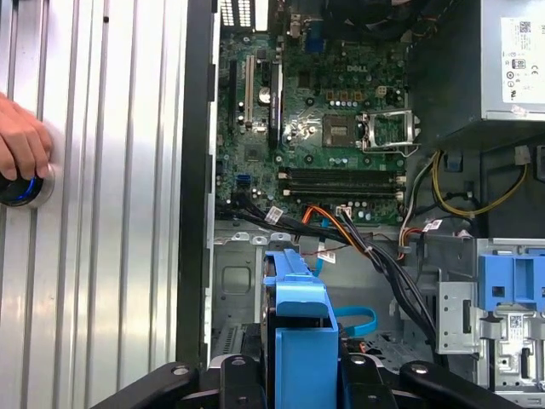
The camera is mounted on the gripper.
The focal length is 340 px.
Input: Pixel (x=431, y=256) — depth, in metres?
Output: Looks like 0.363 m.
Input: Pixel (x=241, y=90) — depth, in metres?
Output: Looks like 0.429 m.
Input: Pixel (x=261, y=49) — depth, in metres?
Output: Looks like 0.434 m.
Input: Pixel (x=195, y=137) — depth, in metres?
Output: Looks like 0.271 m.
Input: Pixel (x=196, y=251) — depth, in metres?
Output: Looks like 0.267 m.
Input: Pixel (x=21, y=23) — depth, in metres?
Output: Looks like 0.448 m.
